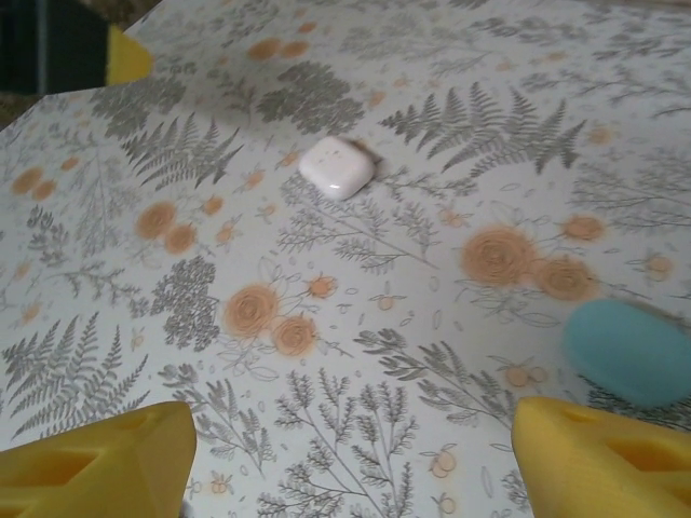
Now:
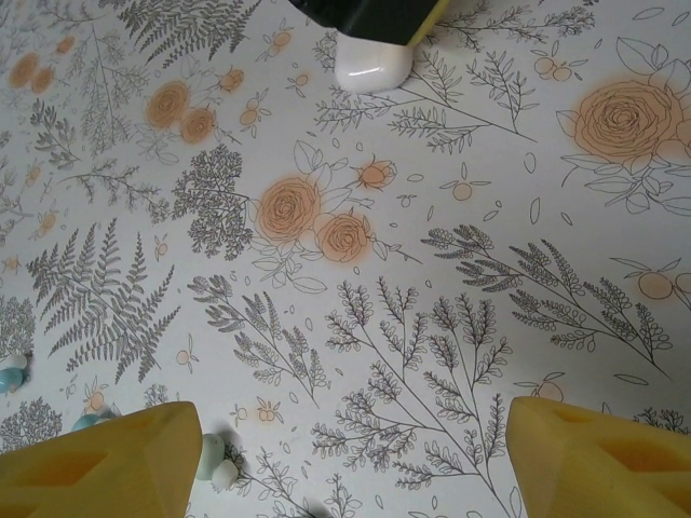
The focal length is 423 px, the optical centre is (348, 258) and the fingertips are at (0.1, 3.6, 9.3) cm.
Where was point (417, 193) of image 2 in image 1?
[352, 303]
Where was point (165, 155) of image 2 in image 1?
[149, 261]
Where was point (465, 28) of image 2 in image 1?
[392, 184]
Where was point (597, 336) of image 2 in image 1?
[479, 414]
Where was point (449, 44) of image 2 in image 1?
[380, 194]
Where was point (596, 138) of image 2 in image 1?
[478, 269]
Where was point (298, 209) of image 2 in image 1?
[258, 312]
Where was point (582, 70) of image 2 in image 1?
[469, 221]
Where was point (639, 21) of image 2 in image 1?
[504, 191]
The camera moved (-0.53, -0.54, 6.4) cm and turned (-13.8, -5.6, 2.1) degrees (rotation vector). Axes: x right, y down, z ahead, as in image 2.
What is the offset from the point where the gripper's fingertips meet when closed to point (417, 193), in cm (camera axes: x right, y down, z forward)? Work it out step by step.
Match in image 1: (352, 303)
Lens distortion: small
Corrected for the turn = (352, 303) rotated by (13.8, 5.6, -2.1) degrees = (394, 200)
Parallax in x = 394 - 417 = -23 px
Pixels from centre = 394 - 348 = 46 px
Depth = (focal length × move right - pixels from centre × move ahead) / parallax = (423 × (-0.53) - 46 × 6.4) / (-23) = (-224.19 - 294.4) / (-23) = -518.59 / (-23) = 22.5 cm
Right of the camera = (x - centre x) × depth / focal length = (417 - 348) × 22.5 / 423 = 3.7 cm
Down from the camera = (y - centre y) × depth / focal length = (193 - 258) × 22.5 / 423 = -3.5 cm
From the fingertips = (right, down, depth) - fingertips = (3.7, -3.5, 22.5) - (0.1, 3.6, 9.3) = (3.6, -7.1, 13.2) cm
Between the fingers? no
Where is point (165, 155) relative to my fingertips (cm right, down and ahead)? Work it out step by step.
Match in image 1: (149, 261)
Lens distortion: small
Corrected for the turn = (149, 261) rotated by (13.8, 5.6, -2.1) degrees = (192, 166)
Parallax in x = 192 - 165 = 27 px
Pixels from centre = 192 - 348 = -156 px
Depth = (focal length × move right - pixels from centre × move ahead) / parallax = (423 × (-0.53) - (-156) × 6.4) / 27 = (-224.19 - (-998.4)) / 27 = 774.21 / 27 = 28.7 cm
Right of the camera = (x - centre x) × depth / focal length = (165 - 348) × 28.7 / 423 = -12.4 cm
Down from the camera = (y - centre y) × depth / focal length = (155 - 258) × 28.7 / 423 = -7.0 cm
From the fingertips = (right, down, depth) - fingertips = (-12.4, -7.0, 28.7) - (0.1, 3.6, 9.3) = (-12.5, -10.6, 19.4) cm
Between the fingers? no
